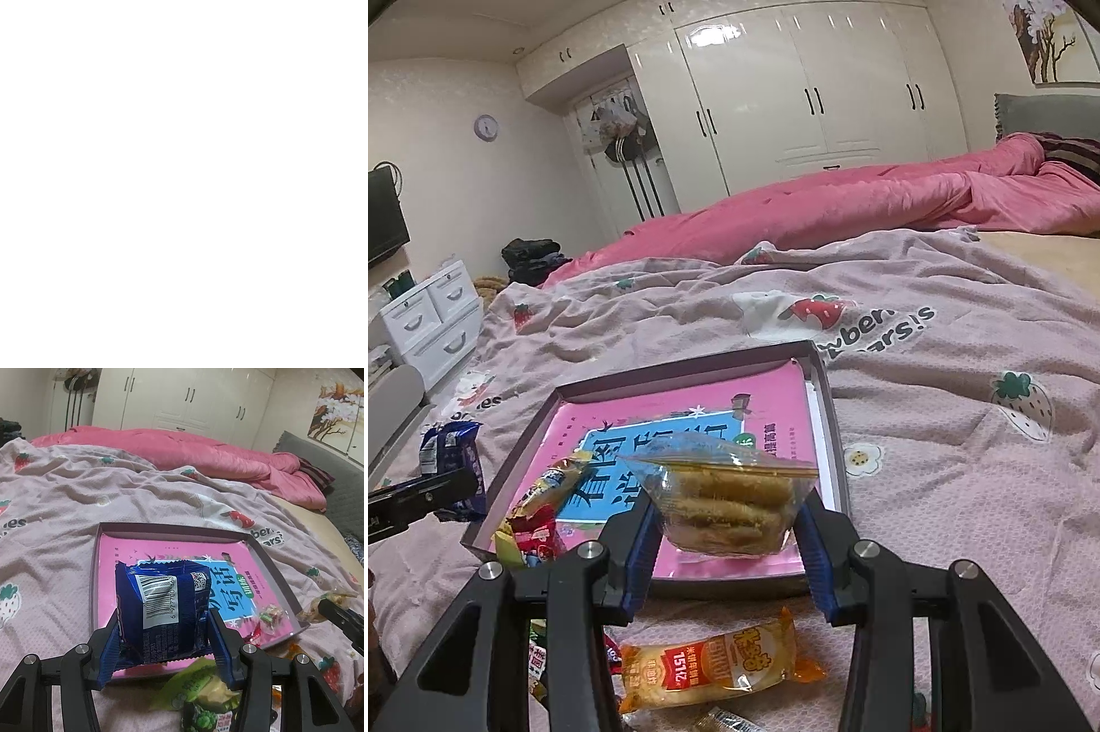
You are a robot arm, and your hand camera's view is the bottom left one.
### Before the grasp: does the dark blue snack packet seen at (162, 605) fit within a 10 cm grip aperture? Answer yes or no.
Yes.

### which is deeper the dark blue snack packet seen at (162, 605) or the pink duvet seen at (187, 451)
The pink duvet, it's more distant.

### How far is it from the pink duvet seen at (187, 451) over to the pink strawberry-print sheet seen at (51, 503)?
Roughly 56.5 cm.

